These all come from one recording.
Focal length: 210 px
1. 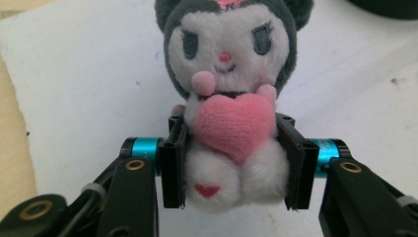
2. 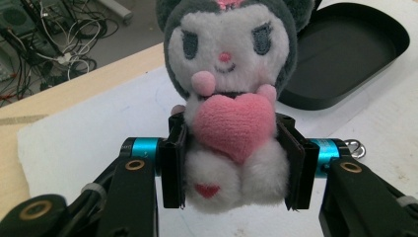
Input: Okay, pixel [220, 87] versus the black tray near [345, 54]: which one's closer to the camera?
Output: Pixel [220, 87]
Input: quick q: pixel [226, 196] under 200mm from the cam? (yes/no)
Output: Yes
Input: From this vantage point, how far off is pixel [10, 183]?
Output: 263mm
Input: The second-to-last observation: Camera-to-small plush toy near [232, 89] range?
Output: 70mm
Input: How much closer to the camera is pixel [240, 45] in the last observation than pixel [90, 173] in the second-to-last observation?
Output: 96mm
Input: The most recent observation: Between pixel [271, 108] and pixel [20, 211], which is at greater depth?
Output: Pixel [271, 108]
